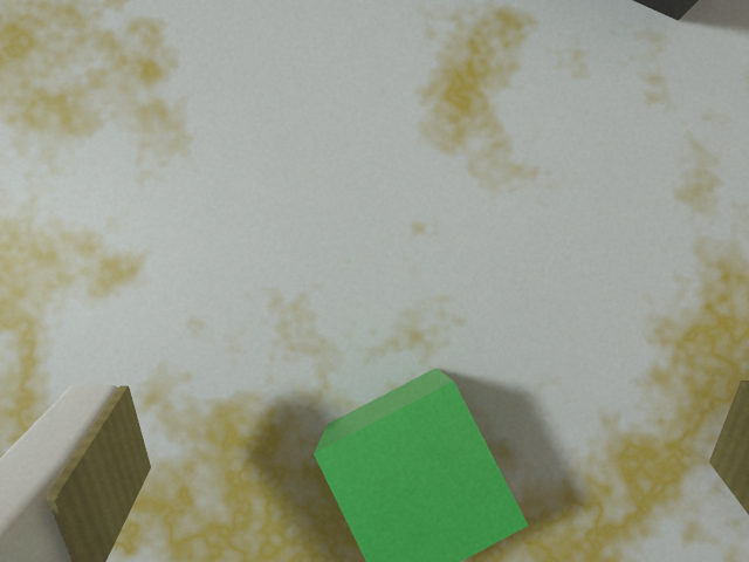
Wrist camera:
### Determine how far the end effector tips are from the cube located at <417, 475>.
The cube located at <417, 475> is 1.0 cm away.

### Work out how far the gripper fingertips are from the point at <156, 81>.
Roughly 10.0 cm.

### how far ahead of the gripper tips is the point at <301, 331> along its axis
Approx. 3.3 cm.

### Determine the axial distance between the fingertips and the point at <70, 5>.
The point at <70, 5>: 7.5 cm.

### Measure the sideways offset of the point at <301, 331> from the jaws.
My estimate is 2.6 cm to the left.

